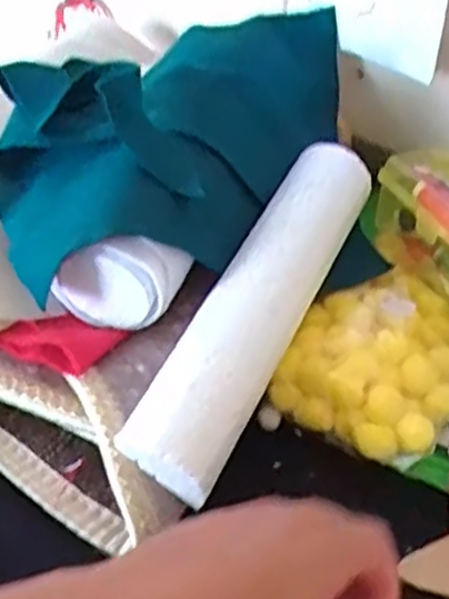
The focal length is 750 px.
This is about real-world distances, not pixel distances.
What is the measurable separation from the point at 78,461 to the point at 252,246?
0.522 ft

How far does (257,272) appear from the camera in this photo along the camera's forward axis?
424mm

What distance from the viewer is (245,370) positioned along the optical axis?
38.9cm

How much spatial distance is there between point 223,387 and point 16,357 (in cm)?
12.9

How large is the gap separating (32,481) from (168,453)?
3.70 inches

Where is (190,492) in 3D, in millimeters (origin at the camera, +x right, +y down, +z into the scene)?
(-17, 94, 360)

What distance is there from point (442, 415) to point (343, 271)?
0.499 feet

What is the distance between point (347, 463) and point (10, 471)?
0.184 meters

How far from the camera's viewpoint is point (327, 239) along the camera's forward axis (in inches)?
17.88

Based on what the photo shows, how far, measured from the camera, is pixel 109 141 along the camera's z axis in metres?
0.475

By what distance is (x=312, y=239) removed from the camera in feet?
1.452

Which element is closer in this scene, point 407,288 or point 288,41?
point 407,288

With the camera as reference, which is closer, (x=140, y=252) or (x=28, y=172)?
(x=140, y=252)

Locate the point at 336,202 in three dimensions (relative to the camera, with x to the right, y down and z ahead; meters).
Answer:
(0.068, -0.058, 0.466)

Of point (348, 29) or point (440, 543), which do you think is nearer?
point (440, 543)

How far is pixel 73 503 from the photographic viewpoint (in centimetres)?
38.9

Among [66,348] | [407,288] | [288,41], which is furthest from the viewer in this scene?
[288,41]

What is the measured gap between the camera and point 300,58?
546 mm

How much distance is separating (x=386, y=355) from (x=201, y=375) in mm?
119

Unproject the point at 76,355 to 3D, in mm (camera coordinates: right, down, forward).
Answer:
(-82, 31, 417)

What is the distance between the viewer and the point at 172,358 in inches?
15.62

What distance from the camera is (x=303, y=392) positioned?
426 millimetres

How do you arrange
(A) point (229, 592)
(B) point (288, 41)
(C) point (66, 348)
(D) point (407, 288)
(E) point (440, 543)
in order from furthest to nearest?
1. (B) point (288, 41)
2. (D) point (407, 288)
3. (C) point (66, 348)
4. (E) point (440, 543)
5. (A) point (229, 592)
